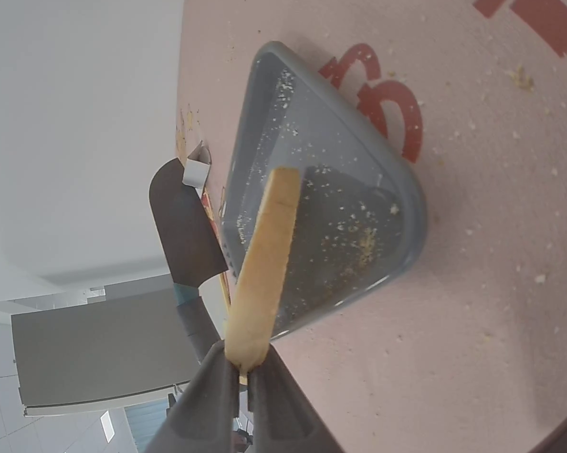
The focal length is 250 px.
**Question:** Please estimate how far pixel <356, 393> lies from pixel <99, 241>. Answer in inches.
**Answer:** It comes to 41.4 in.

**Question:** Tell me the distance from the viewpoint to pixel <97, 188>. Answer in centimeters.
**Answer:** Depth: 55.9 cm.

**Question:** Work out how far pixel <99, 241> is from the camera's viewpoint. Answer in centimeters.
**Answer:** Somewhere near 82.3 cm.

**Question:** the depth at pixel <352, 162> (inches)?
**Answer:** 3.3 in, roughly.

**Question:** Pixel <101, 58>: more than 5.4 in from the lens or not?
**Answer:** yes

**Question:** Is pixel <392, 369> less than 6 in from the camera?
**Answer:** yes

